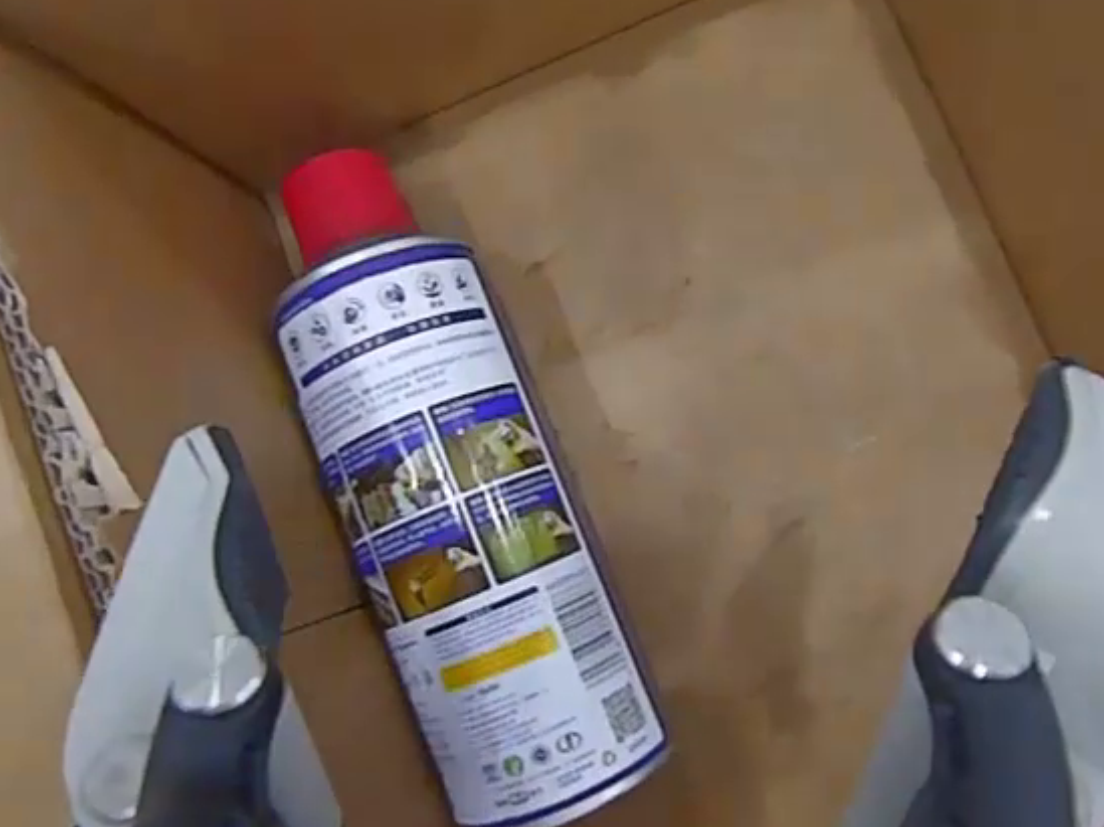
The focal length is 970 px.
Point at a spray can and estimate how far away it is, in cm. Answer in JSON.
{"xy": [467, 536], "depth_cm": 24.7}
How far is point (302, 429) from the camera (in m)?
0.277
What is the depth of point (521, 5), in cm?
27.7
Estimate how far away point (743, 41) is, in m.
0.316
